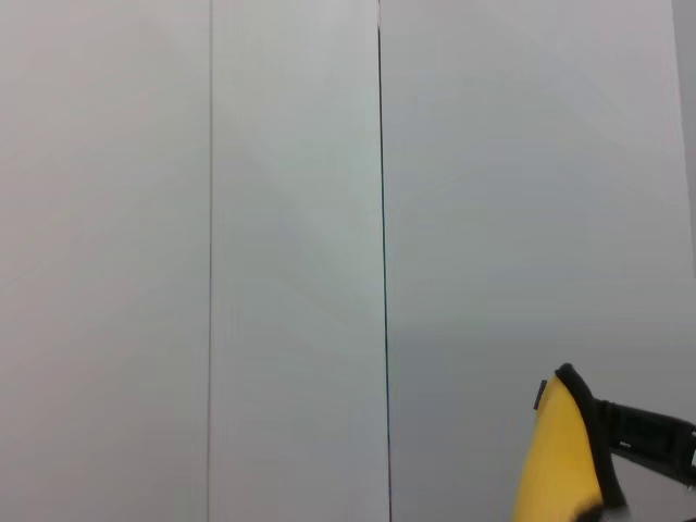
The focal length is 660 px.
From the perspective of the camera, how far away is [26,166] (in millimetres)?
442

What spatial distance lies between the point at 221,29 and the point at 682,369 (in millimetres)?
656

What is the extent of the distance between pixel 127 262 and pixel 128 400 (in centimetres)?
10.4

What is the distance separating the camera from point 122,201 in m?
0.514

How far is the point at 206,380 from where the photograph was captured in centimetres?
57.4

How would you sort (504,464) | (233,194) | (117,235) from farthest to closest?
(504,464), (233,194), (117,235)

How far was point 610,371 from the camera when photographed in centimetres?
82.8

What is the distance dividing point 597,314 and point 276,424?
1.449ft

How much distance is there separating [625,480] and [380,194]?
1.589ft

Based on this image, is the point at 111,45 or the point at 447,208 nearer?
the point at 111,45

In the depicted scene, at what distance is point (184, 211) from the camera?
57.6cm

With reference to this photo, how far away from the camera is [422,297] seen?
3.011 ft

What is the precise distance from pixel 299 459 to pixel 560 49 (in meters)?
0.642

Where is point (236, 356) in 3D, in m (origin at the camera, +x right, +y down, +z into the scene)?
(-0.096, 0.086, 0.614)

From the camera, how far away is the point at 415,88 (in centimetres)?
97.3

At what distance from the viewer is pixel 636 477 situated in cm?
80.4

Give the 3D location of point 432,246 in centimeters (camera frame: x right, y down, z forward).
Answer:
(12.8, -2.5, 92.6)

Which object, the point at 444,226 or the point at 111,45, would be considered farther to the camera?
the point at 444,226

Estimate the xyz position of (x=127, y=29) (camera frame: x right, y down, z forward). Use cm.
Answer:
(-17.2, -18.9, 53.9)

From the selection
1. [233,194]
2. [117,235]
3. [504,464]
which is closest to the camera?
[117,235]

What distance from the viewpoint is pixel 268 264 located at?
0.683 metres

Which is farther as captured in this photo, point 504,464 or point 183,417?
point 504,464

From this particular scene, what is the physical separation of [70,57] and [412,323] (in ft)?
1.874
